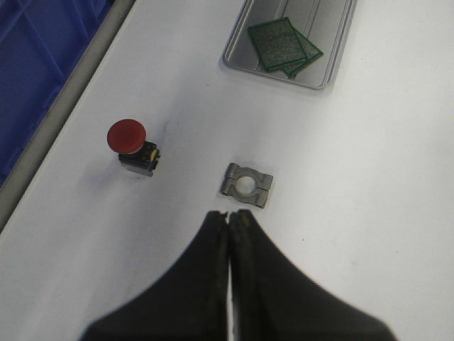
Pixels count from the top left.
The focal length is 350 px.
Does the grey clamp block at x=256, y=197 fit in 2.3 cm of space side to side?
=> No
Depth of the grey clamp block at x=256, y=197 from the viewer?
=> Along the camera's viewing axis, the grey clamp block at x=256, y=197 is 38.8 cm out.
